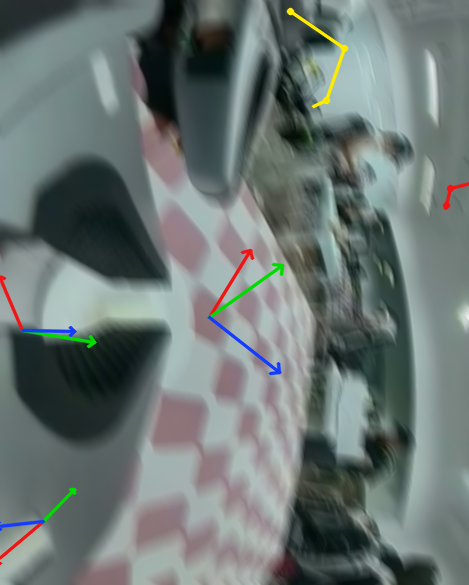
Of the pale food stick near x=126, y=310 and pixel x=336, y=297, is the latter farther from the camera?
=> yep
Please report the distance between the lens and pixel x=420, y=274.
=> About 370 cm.
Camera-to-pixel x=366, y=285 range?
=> The depth is 495 cm.
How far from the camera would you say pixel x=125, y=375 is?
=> Looks like 7 cm.
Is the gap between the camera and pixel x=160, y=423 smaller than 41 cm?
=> yep
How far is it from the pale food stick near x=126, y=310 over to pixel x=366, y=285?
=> Around 605 cm, point to point.
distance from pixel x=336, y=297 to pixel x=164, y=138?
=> Somewhere around 455 cm.
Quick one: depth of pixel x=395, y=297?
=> 440 cm.
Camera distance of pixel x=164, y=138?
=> Looks like 23 cm.
